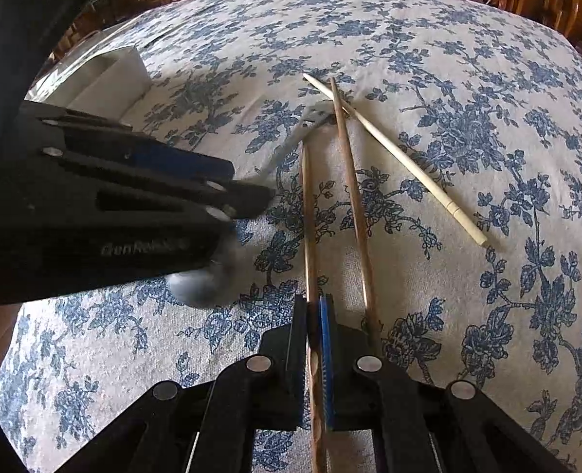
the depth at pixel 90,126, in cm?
~10.7 centimeters
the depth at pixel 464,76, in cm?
~20.8 centimeters
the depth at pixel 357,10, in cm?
~32.2 centimeters
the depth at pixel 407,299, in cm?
~12.4 centimeters
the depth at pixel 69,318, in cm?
~14.8 centimeters
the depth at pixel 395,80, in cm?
~21.2 centimeters
